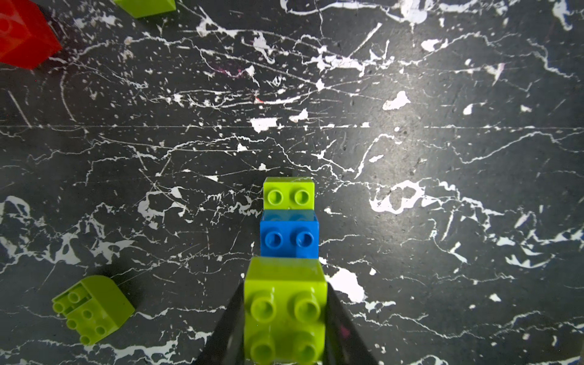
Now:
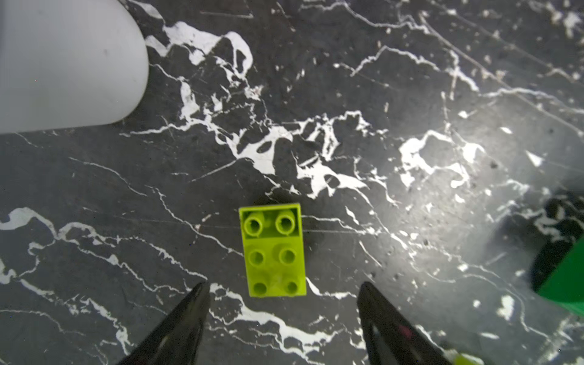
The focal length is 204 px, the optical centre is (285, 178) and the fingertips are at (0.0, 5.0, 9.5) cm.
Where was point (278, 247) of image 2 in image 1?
[79, 312]
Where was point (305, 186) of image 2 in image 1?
[102, 259]
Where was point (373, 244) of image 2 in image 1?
[161, 272]
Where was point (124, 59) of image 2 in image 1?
out of view
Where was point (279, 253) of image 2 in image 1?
[81, 315]
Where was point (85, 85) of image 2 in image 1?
out of view
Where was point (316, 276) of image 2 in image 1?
[143, 308]
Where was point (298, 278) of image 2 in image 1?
[101, 322]
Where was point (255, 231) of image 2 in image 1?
[62, 309]
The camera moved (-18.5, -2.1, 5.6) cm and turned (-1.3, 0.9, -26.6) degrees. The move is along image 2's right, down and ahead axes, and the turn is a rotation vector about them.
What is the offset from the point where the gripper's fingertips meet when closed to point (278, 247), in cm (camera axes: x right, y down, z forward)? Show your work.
In image 1: (79, 312)
Lens distortion: small
Corrected for the turn = (79, 312) rotated by (1.3, -0.9, 26.6) degrees = (37, 201)
Parallax in x = 37 − 278 = -241 px
Pixels from centre = 37 − 285 = -248 px
Depth = (focal length × move right − pixels from centre × move ahead) / parallax = (204 × (-18.5) − (-248) × 5.6) / (-241) = (-3774 − (-1388.8)) / (-241) = -2385.2 / (-241) = 9.9 cm
Right of the camera ≈ -0.3 cm
Down from the camera ≈ 3.1 cm
Offset = (right, down, depth) − fingertips = (-0.3, 3.1, 9.9) − (0.0, 5.0, 9.5) = (-0.3, -1.9, 0.4) cm
Between the fingers? maybe
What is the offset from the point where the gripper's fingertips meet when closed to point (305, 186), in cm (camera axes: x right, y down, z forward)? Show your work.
In image 1: (102, 259)
Lens distortion: small
Corrected for the turn = (102, 259) rotated by (1.3, -0.9, 26.6) degrees = (81, 163)
Parallax in x = 81 − 305 = -224 px
Pixels from centre = 81 − 285 = -204 px
Depth = (focal length × move right − pixels from centre × move ahead) / parallax = (204 × (-18.5) − (-204) × 5.6) / (-224) = (-3774 − (-1142.4)) / (-224) = -2631.6 / (-224) = 11.7 cm
Right of the camera = (x − centre x) × depth / focal length = (305 − 285) × 11.7 / 204 = 1.1 cm
Down from the camera = (y − centre y) × depth / focal length = (186 − 178) × 11.7 / 204 = 0.5 cm
Offset = (right, down, depth) − fingertips = (1.1, 0.5, 11.7) − (0.0, 5.0, 9.5) = (1.1, -4.5, 2.2) cm
Between the fingers? no
